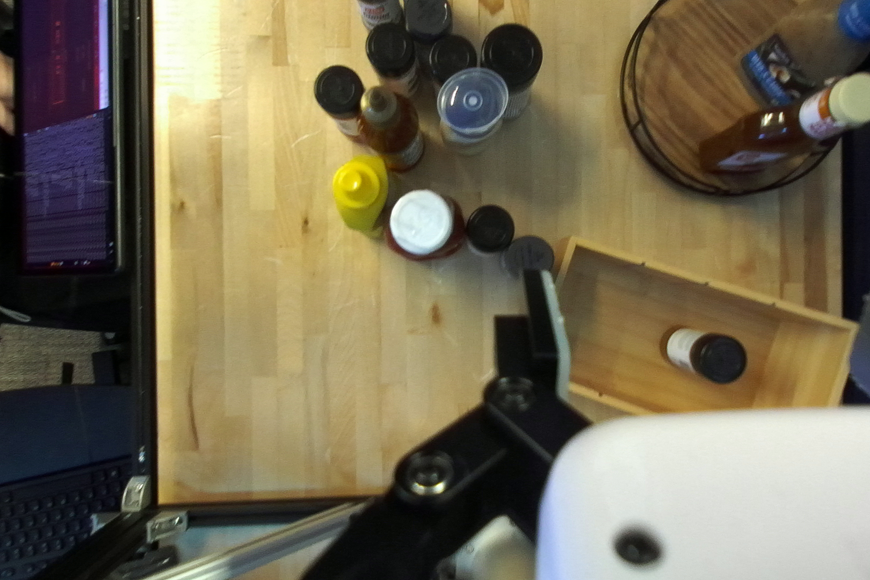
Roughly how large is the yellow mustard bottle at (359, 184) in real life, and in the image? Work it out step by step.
Real size ≈ 6.9 cm
Edge pixels: (355, 229), (363, 155)
Size in pixels = sqrt((363 - 355)^2 + (229 - 155)^2) = 74 px
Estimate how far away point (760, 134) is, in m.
0.485
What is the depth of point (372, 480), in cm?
62.4
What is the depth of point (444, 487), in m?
0.101
